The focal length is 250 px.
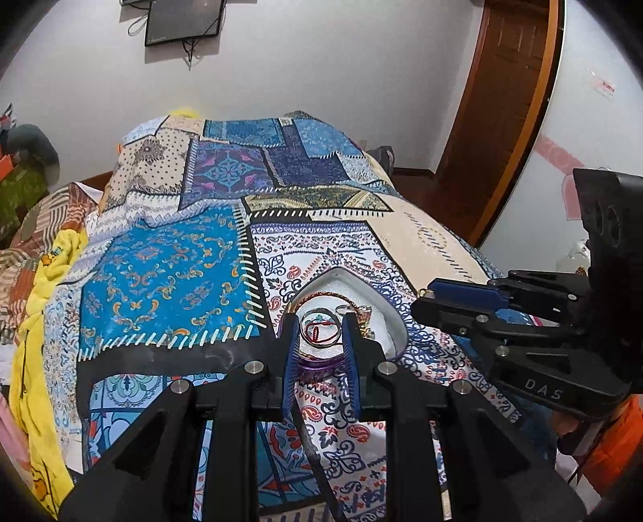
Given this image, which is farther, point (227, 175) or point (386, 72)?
point (386, 72)

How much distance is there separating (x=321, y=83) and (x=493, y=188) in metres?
1.40

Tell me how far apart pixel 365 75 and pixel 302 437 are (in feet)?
5.86

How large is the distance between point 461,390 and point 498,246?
4.425ft

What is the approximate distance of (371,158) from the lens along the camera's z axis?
29.47 inches

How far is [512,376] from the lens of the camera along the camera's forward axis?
71mm

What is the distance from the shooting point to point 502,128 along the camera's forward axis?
127.3cm

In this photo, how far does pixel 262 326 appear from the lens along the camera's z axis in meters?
0.21

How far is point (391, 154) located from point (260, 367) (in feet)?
5.75

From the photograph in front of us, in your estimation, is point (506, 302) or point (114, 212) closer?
point (506, 302)

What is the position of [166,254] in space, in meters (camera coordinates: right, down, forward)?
(-0.181, -0.005, 0.247)

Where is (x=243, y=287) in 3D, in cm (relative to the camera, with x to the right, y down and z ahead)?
(-7.6, 2.8, 22.9)

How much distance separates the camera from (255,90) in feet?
3.72

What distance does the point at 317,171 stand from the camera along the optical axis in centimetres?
62.7

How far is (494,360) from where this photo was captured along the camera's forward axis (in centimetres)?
8.1

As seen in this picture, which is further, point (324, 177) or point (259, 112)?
point (259, 112)

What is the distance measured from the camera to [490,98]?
4.205 ft

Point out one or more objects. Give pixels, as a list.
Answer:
- silver ring [320,326]
